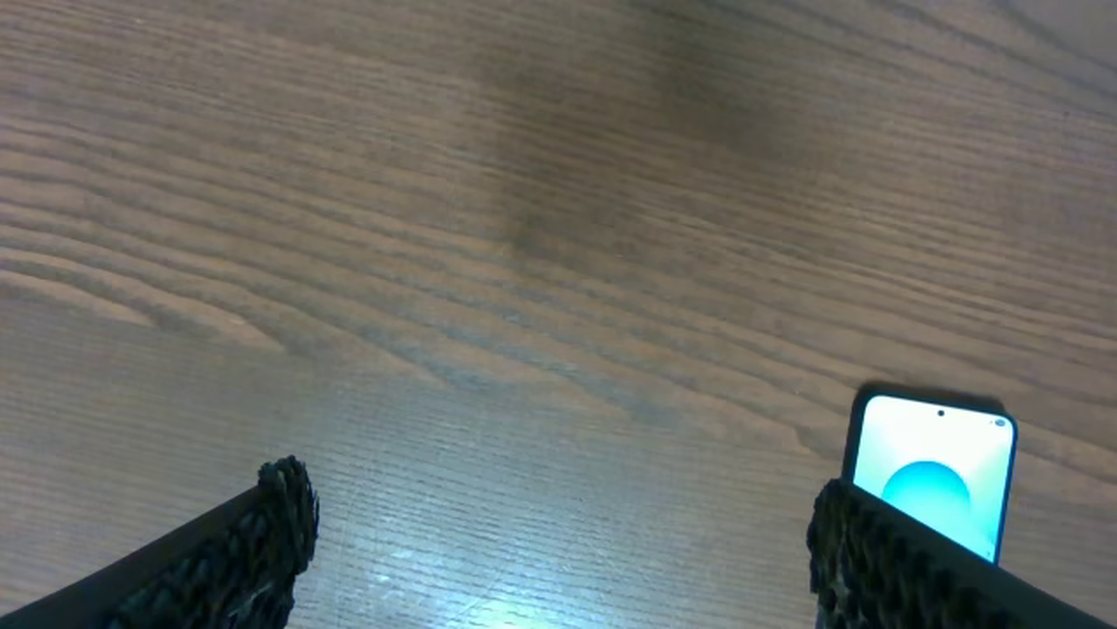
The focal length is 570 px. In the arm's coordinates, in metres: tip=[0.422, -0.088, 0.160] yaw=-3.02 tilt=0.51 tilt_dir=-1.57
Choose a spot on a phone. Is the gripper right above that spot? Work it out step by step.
Phone: pixel (932, 437)
Spot straight below the gripper: (535, 407)
Gap right in the image ≈ 0.186 m
Gap up in the image ≈ -0.013 m
Image right, in the arm's axes = (cos(yaw), sin(yaw)) = (cos(-3.02), sin(-3.02)) = (-0.993, -0.121)
Image up, in the arm's axes = (-sin(yaw), cos(yaw)) = (0.121, -0.993)
Move = gap right × image right + gap up × image up = 0.186 × (-0.993, -0.121) + (-0.013) × (0.121, -0.993) = (-0.186, -0.010) m
Goal = tip + move = (0.422, -0.088) + (-0.186, -0.010) = (0.236, -0.098) m
Distance to move = √((-0.186)² + (-0.010)²) = 0.186 m
Lined up (within 0.02 m)? 0.186 ≥ 0.02, so no
